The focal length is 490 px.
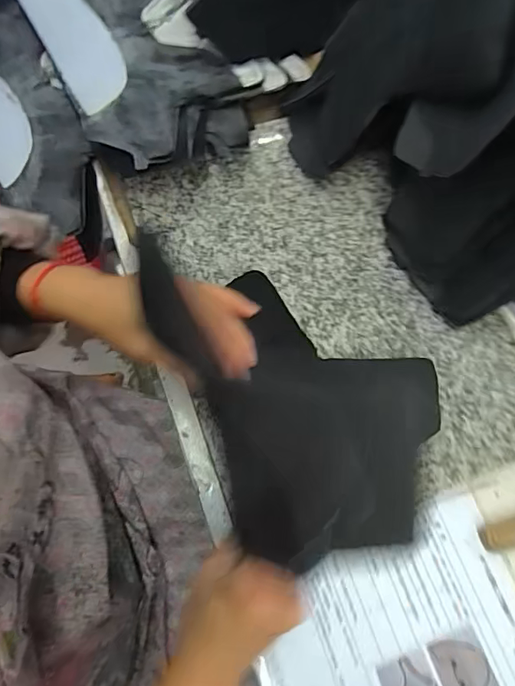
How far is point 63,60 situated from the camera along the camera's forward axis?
0.498m

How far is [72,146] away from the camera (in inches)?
19.01

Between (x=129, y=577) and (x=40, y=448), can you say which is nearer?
(x=40, y=448)

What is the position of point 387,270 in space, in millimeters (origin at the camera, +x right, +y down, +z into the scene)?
(123, -70, 462)

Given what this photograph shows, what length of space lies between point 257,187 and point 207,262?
0.098 m

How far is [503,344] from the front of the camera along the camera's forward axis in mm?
450

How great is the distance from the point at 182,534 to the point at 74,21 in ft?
1.796

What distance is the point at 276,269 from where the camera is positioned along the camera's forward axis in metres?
0.452

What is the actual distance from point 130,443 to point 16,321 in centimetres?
18.2

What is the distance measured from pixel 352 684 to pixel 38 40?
0.665 metres

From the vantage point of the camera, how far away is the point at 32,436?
12.28 inches

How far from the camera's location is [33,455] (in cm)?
31.0

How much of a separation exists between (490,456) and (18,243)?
1.357ft

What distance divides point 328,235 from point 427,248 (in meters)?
0.092

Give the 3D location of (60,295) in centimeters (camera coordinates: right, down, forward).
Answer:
(-14.2, -3.5, 34.4)

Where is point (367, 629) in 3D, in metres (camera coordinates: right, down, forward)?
(0.084, 0.219, 0.390)

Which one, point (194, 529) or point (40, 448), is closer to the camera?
point (40, 448)

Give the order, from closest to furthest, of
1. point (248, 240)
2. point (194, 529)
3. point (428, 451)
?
point (428, 451), point (248, 240), point (194, 529)

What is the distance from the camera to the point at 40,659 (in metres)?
0.356

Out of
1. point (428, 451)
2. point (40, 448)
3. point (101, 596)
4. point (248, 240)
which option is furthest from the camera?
point (248, 240)

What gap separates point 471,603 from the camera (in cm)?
40.3

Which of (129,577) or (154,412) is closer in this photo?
(129,577)

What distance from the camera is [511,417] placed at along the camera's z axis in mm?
429
